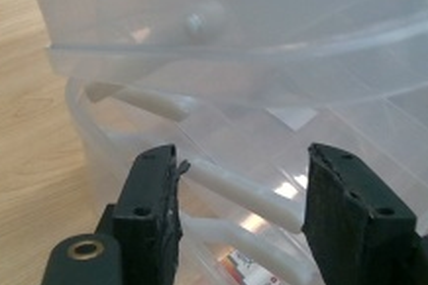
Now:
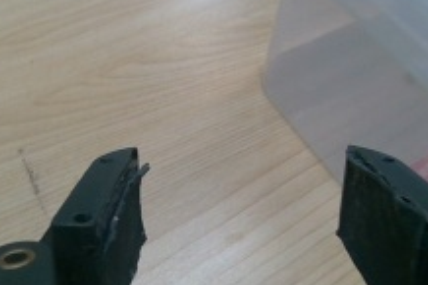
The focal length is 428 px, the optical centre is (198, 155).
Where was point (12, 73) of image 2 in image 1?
out of view
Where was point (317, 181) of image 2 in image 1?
out of view
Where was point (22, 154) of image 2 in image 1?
out of view
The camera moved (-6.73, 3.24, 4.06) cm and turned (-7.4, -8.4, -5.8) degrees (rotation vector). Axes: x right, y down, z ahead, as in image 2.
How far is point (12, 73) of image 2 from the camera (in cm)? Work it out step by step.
In image 1: out of view, so can't triangulate
Depth by eye ≈ 25.0 cm
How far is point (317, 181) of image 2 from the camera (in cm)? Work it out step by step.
In image 1: out of view, so can't triangulate
Depth by eye ≈ 22.8 cm
